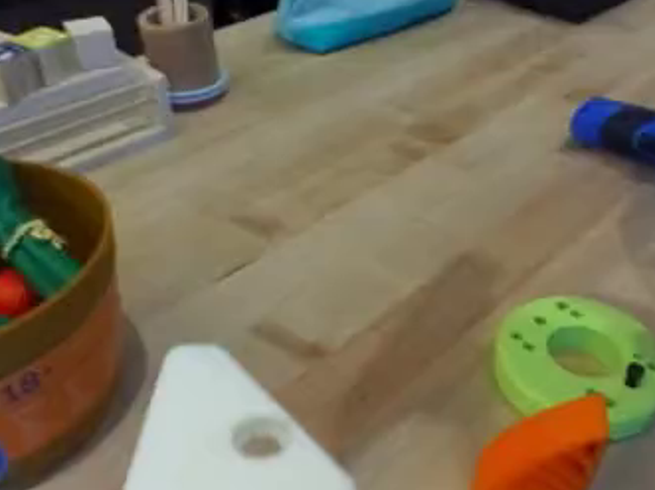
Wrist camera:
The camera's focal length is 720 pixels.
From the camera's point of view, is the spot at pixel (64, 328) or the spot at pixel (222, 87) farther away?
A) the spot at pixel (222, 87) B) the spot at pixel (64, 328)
A)
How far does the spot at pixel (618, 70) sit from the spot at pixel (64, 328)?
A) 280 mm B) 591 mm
B)
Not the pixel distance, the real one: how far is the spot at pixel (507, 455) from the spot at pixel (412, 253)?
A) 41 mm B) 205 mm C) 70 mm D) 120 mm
B)
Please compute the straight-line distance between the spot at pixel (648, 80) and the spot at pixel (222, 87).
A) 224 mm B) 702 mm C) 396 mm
C)
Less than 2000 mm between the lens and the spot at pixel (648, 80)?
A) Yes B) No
A)
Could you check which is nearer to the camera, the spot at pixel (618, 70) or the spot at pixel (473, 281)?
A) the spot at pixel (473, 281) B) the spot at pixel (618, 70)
A)
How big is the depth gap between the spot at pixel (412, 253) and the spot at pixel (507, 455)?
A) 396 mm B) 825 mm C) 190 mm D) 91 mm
C)
